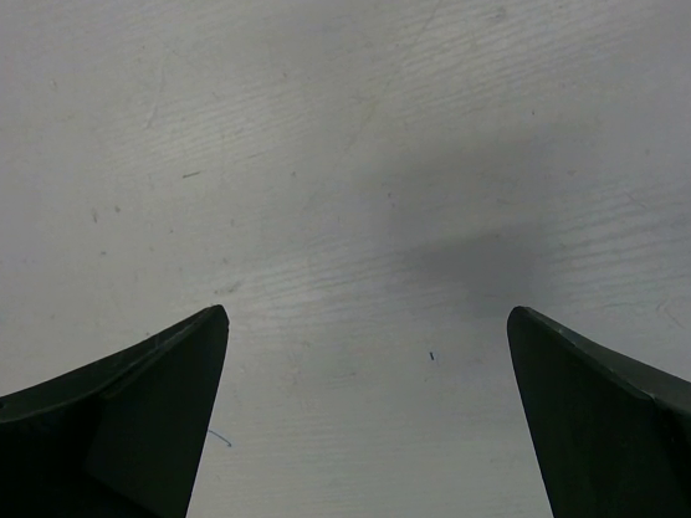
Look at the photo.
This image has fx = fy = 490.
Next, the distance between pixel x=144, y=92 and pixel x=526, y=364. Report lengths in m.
0.202 m
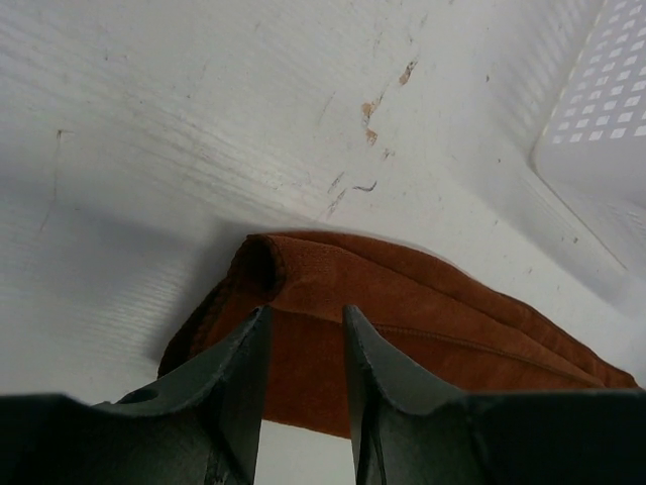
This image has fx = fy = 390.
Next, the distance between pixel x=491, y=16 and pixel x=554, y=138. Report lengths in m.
0.095 m
